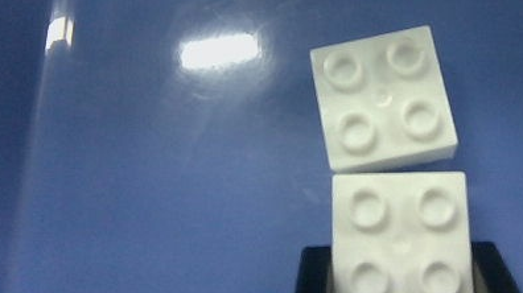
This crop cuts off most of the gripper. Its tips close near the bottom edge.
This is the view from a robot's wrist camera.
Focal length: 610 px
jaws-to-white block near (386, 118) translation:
0.1 in to the left, 1.8 in up, 0.2 in back.
